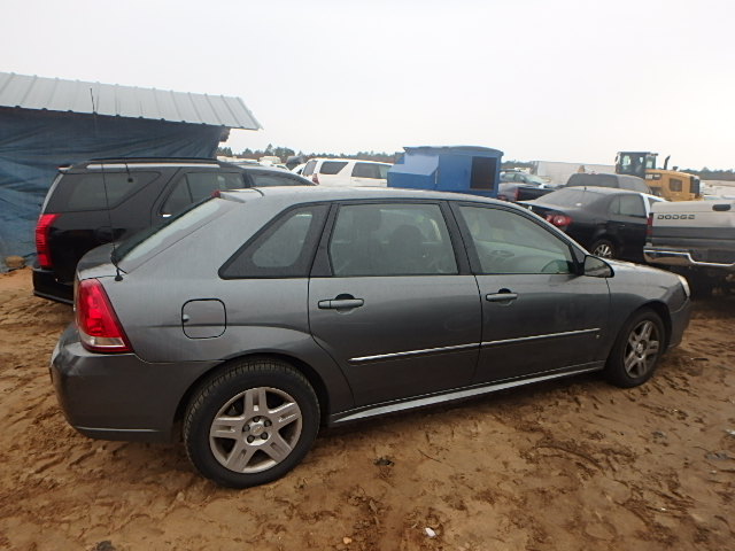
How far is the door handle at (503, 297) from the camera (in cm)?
262.5
